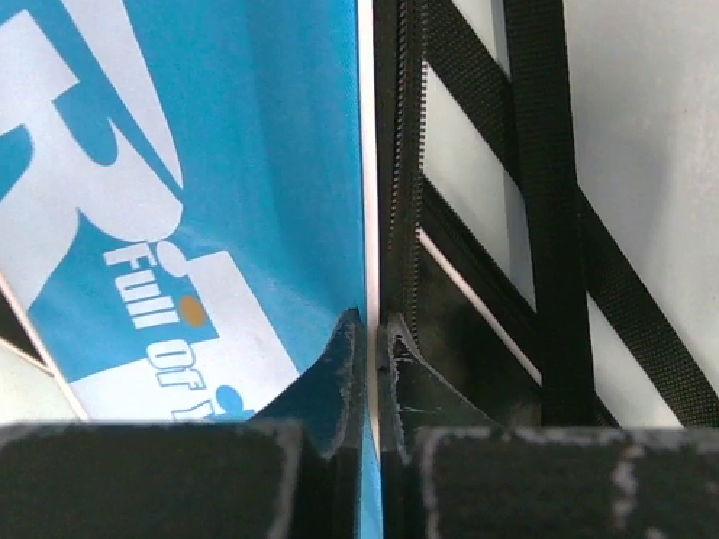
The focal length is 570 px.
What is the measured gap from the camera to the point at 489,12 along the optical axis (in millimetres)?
191

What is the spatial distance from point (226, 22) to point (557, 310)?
0.155 metres

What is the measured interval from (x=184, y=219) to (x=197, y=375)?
0.198 feet

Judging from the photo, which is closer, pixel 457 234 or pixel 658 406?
pixel 457 234

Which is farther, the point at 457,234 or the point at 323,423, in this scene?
the point at 457,234

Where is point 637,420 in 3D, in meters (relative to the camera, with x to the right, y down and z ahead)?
(0.115, 0.063, 0.229)

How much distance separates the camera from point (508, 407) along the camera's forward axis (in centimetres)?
22.1

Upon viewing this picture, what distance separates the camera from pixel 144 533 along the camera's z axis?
0.104 feet

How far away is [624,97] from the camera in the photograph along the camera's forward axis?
19.5 centimetres

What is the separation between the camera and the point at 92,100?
0.182 meters

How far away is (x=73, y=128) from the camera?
0.186 m

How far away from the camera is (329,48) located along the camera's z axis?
160 mm

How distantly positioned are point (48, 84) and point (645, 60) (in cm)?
19.9

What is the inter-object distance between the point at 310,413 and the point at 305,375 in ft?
0.059

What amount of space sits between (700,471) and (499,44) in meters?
0.188

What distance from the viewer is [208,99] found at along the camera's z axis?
17.6cm

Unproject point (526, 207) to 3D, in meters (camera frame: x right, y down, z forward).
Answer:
(0.063, -0.023, 0.209)

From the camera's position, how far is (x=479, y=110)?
0.202m

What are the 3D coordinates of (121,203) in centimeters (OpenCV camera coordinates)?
(-8.0, -2.2, 19.3)

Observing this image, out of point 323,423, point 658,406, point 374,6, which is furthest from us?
point 658,406

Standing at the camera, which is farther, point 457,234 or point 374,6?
point 457,234

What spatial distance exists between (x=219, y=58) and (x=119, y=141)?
0.146 feet

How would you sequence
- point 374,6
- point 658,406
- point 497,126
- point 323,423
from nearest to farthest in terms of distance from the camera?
point 323,423 → point 374,6 → point 497,126 → point 658,406
